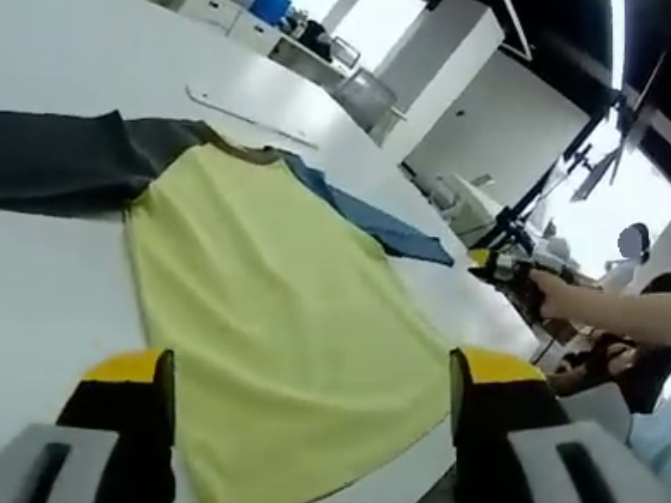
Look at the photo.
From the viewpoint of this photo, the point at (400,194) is 869 mm away.
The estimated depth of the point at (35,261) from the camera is 168 mm.
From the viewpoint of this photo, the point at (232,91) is 614 mm away.
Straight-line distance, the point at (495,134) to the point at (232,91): 4967 mm.
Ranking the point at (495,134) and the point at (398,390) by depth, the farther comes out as the point at (495,134).
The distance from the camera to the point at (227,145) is 427 mm.
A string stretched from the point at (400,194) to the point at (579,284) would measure 483 mm.
